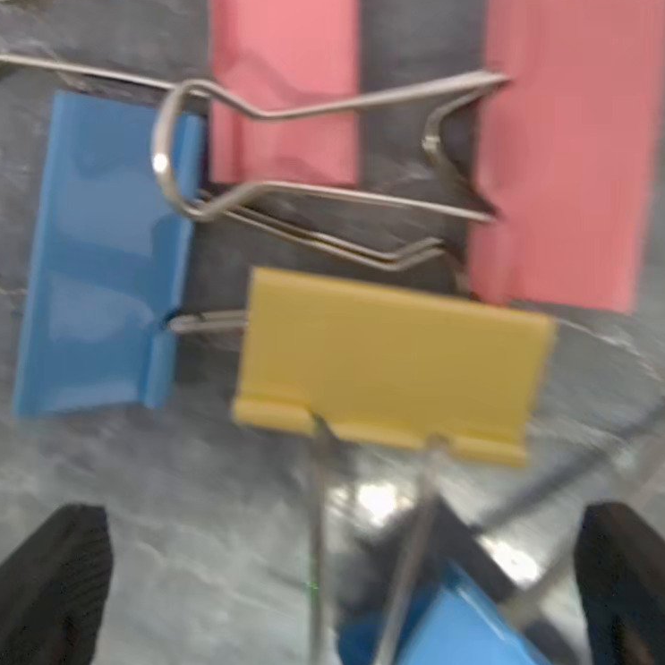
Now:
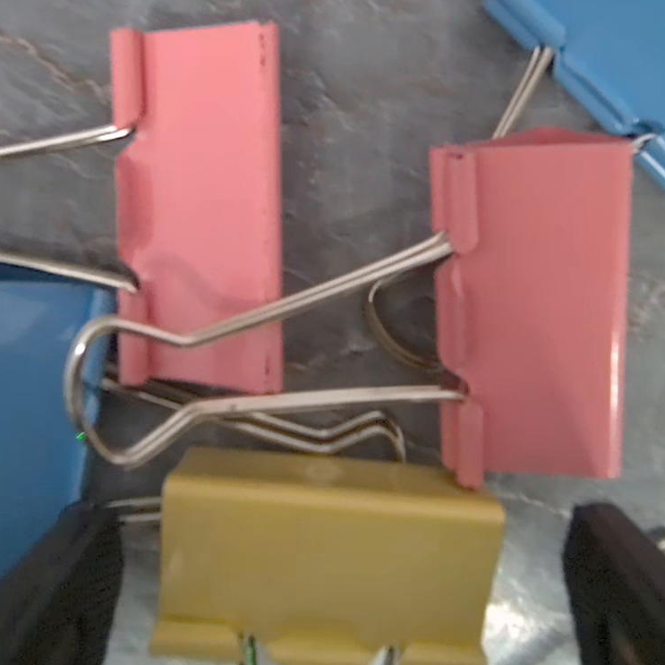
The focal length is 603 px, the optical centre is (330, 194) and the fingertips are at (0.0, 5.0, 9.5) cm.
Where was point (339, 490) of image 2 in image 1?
[406, 291]
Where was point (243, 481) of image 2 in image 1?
[322, 278]
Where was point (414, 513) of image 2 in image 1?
[471, 314]
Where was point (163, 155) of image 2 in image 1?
out of view
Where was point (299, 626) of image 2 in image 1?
[363, 411]
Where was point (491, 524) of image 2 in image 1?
[539, 334]
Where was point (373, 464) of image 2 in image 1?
[434, 284]
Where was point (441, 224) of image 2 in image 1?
[493, 58]
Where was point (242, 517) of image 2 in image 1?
[321, 308]
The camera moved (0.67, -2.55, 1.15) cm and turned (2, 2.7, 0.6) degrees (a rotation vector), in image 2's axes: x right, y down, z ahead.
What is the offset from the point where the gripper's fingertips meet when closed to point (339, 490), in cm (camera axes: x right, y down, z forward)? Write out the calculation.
Same point in image 1: (406, 291)
Lens distortion: small
With the camera's turn undone = (406, 291) rotated by (-2, -2.7, -0.6) degrees = (379, 312)
Shift in y = 312 - 490 = -178 px
Pixels from centre = 312 - 194 = 118 px
Depth = (focal length * move down - pixels from centre * move ahead) / shift = (603 * (-2.55) - 118 * 1.15) / (-178) = (-1537.65 - 135.7) / (-178) = -1673.35 / (-178) = 9.4 cm
Right of the camera ≈ 0.1 cm
Down from the camera ≈ 4.3 cm
Offset = (right, down, depth) - fingertips = (0.1, 4.3, 9.4) - (0.0, 5.0, 9.5) = (0.1, -0.7, -0.1) cm
Between the fingers? yes
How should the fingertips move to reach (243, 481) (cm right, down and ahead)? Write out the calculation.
Same point in image 1: (322, 278)
Lens distortion: small
With the camera's turn undone = (322, 278) rotated by (-2, -2.7, -0.6) degrees = (294, 300)
Shift in y = 300 - 481 = -181 px
Pixels from centre = 300 - 194 = 106 px
Depth = (focal length * move down - pixels from centre * move ahead) / shift = (603 * (-2.55) - 106 * 1.15) / (-181) = (-1537.65 - 121.9) / (-181) = -1659.55 / (-181) = 9.2 cm
Right of the camera ≈ -1.3 cm
Down from the camera ≈ 4.1 cm
Offset = (right, down, depth) - fingertips = (-1.3, 4.1, 9.2) - (0.0, 5.0, 9.5) = (-1.3, -0.9, -0.3) cm
Between the fingers? maybe
